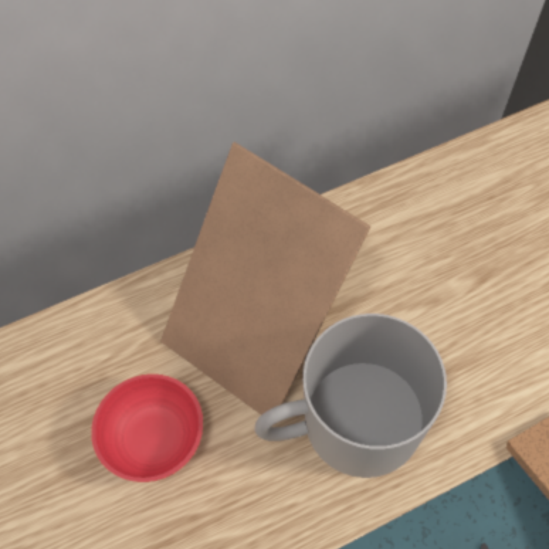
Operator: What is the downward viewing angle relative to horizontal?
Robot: 62 degrees.
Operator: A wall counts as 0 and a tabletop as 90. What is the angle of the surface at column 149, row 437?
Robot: 90 degrees.
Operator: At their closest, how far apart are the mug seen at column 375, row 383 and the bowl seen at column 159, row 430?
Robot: 42 millimeters.
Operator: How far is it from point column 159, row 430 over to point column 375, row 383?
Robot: 169 millimeters.
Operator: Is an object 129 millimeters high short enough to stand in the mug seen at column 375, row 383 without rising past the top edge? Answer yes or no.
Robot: No.
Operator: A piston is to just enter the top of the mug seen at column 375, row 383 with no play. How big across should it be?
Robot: 91 millimeters.
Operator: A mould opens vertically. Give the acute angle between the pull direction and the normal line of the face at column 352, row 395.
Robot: 0 degrees.
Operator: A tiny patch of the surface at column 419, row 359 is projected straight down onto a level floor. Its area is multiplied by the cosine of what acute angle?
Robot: 89 degrees.
